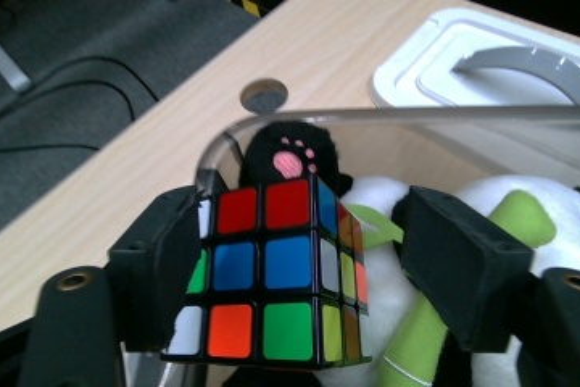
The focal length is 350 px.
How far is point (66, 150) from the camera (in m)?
1.198
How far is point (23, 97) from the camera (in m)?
1.355
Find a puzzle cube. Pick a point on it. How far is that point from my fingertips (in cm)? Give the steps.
Where the fingertips would meet: pixel (303, 216), depth ≈ 11.4 cm
Puzzle cube: pixel (276, 268), depth ≈ 9.5 cm
Ahead = object depth − fingertip depth = 9.5 − 11.4 = -1.9 cm
Right of the fingertips ≈ -0.9 cm
Down from the fingertips ≈ 1.3 cm
Straight-line distance = √(ahead² + right² + down²) = √((-1.9)² + (-0.9)² + 1.3²) = 2.5 cm
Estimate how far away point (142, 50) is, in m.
1.430
